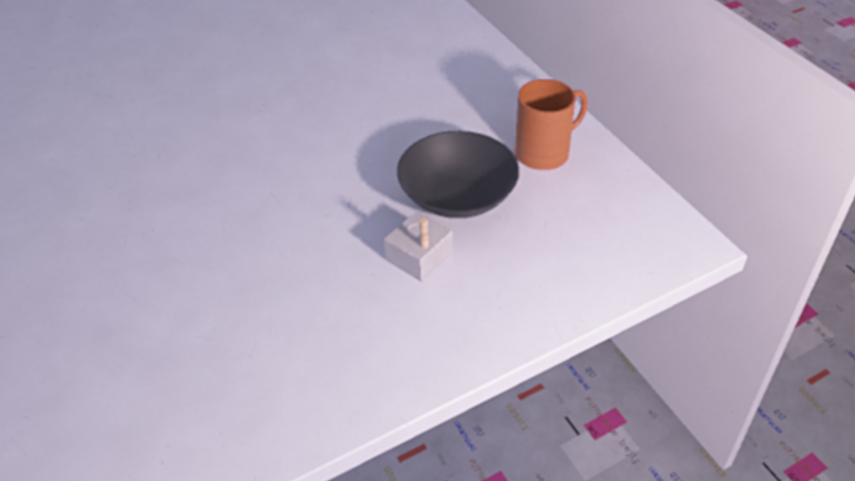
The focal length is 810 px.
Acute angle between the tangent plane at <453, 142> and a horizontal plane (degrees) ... 60°
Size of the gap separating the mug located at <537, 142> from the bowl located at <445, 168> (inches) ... 1.2 inches
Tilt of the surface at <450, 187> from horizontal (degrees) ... 0°
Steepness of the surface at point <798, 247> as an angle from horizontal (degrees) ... 90°
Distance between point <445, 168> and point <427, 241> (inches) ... 7.1 inches
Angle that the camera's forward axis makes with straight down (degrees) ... 43°
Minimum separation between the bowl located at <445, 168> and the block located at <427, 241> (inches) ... 0.3 inches
